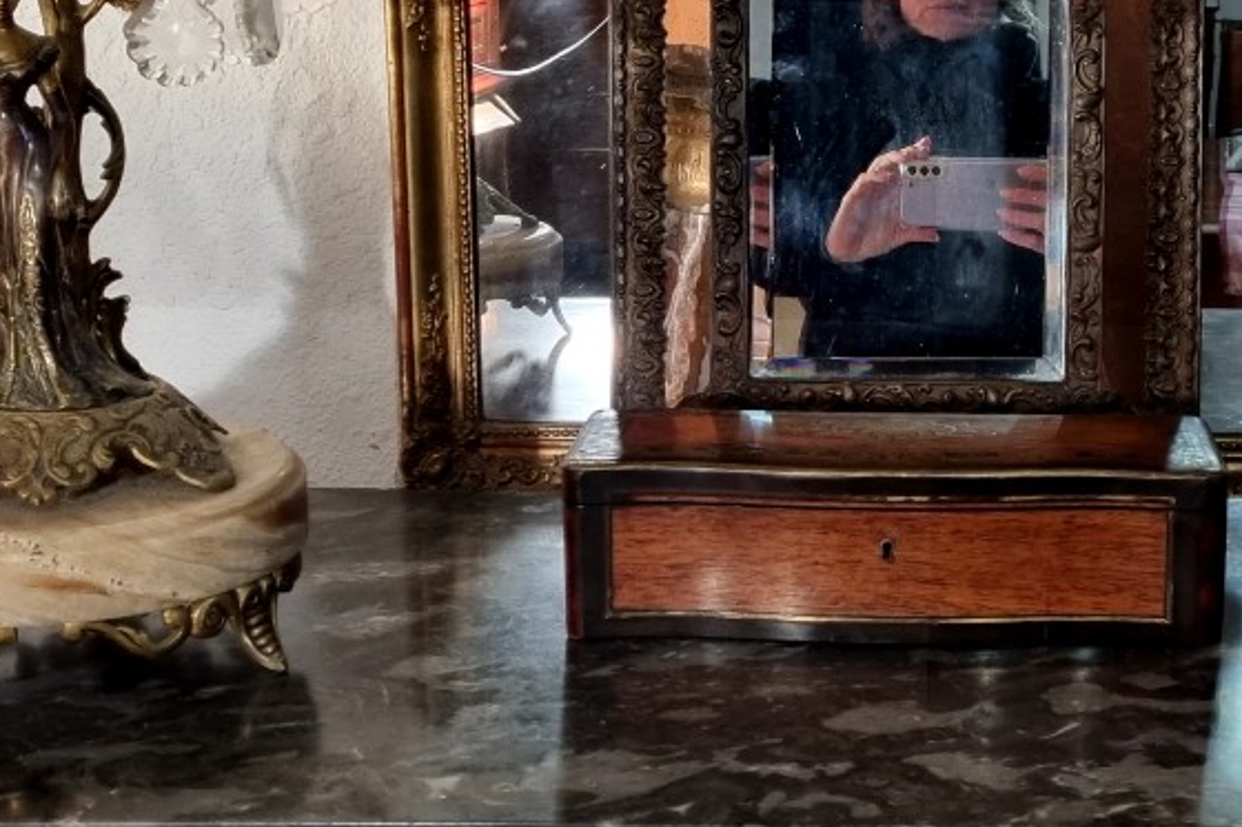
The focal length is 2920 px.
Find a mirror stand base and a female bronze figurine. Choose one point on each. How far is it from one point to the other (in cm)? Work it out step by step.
Mirror stand base: at (897, 528), depth ≈ 113.6 cm
Female bronze figurine: at (36, 267), depth ≈ 110.8 cm
Offset in the image plane ≈ 34.1 cm
Depth offset = 113.6 - 110.8 = 2.8 cm
Total distance = √(offset in the image plane² + depth offset²) = √(34.1² + 2.8²) = 34.2 cm
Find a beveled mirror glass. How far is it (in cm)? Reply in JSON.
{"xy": [908, 162], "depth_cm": 123.9}
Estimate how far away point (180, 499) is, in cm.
110.5
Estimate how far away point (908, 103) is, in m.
1.24
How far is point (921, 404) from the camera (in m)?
1.23
